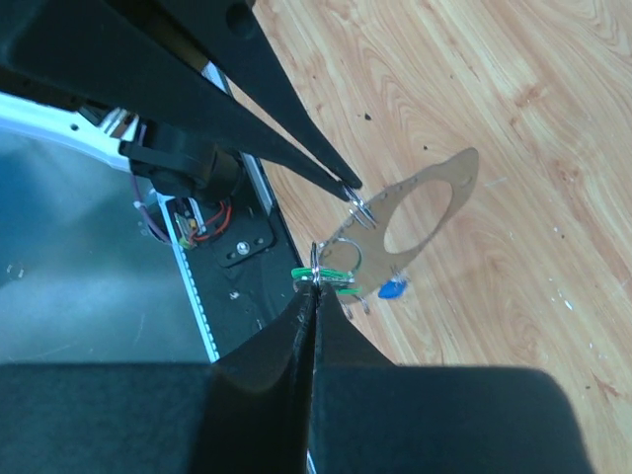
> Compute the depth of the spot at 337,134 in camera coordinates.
0.471m
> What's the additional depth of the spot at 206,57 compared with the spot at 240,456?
0.070m
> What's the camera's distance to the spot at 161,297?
0.490m
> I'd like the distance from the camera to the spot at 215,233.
0.479m
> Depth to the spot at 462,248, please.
0.408m
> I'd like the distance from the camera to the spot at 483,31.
0.446m
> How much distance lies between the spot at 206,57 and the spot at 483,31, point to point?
0.429m
